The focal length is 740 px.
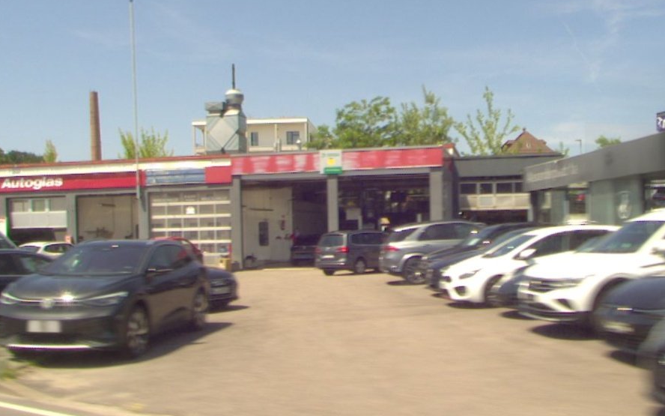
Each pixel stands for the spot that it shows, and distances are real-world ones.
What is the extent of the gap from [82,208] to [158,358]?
3469 cm

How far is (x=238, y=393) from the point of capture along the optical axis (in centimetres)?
784

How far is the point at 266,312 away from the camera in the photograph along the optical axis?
16076mm

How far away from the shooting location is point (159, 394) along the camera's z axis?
7.83m

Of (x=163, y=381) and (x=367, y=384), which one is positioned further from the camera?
(x=163, y=381)

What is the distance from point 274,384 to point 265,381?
10.3 inches

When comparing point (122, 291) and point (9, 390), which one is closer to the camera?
point (9, 390)

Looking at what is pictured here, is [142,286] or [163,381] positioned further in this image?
[142,286]

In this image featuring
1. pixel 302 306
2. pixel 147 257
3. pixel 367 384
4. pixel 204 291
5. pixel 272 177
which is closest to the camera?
pixel 367 384

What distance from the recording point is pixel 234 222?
33916 mm

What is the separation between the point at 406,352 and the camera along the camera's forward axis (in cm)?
974

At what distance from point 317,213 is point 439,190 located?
13.5 metres

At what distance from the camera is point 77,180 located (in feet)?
118

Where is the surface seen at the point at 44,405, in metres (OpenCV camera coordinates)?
(-3.00, 1.98, 7.71)

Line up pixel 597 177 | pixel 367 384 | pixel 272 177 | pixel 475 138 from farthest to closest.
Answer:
1. pixel 475 138
2. pixel 272 177
3. pixel 597 177
4. pixel 367 384

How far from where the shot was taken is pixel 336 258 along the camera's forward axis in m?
28.4

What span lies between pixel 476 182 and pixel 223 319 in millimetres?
23443

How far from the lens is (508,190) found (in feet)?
118

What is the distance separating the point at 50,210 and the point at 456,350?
31095 mm

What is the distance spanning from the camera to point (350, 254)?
92.9ft

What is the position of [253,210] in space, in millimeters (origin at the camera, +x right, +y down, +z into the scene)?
(-4244, 176, 39845)

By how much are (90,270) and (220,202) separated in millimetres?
23555

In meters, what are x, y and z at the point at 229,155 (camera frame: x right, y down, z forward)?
(-5.54, -2.69, 40.44)
